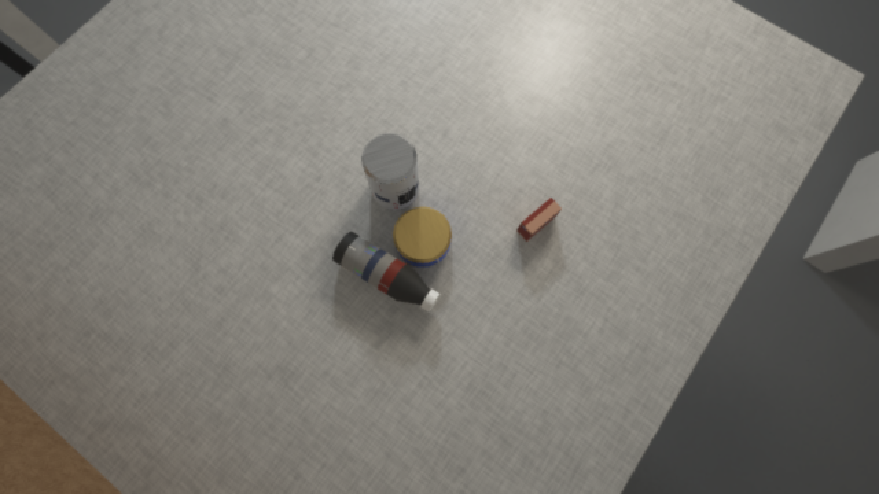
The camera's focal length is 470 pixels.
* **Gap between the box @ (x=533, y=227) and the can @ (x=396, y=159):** 6 in
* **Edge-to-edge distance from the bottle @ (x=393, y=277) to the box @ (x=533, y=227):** 6 in
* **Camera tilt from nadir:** 15 deg
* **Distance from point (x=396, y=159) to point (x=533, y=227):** 9 in
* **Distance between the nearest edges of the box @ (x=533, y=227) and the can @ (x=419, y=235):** 4 in
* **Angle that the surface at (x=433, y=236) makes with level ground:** 0 deg
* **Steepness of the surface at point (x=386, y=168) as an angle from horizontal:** 0 deg
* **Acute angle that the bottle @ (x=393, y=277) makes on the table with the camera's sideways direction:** 32 deg
